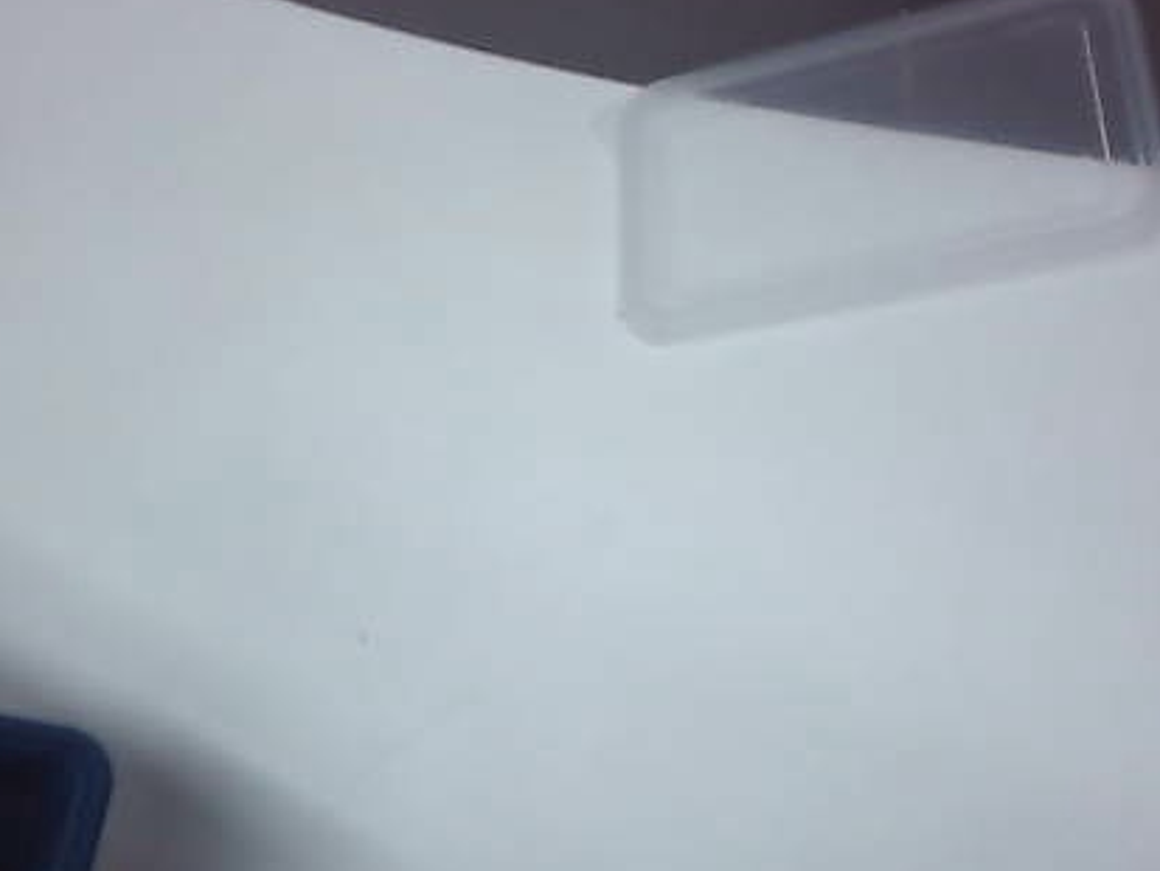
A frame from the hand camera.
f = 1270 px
Prompt: wondering how long the frosted lid is
Response: 12.2 cm

